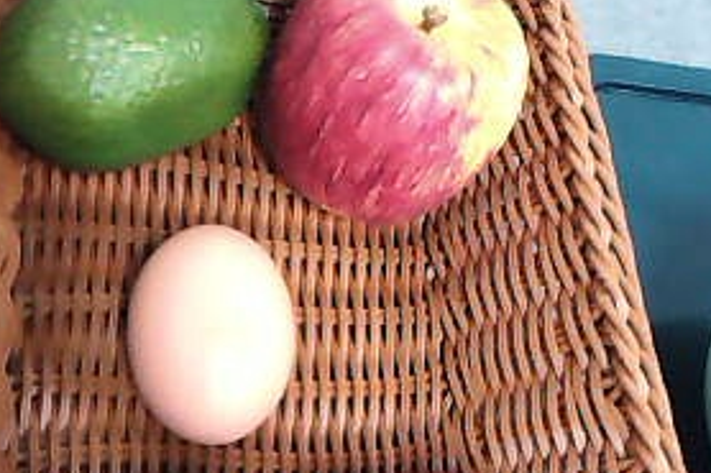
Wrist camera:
[request] The egg is fixed in place; which horizontal direction should the basket near (476,346) be shifted to reach it?
1: left
2: right
[reply] 1
[request] Would the egg turn out too wide for fingers spreading to 3 inches?
1: No
2: Yes
[reply] 1
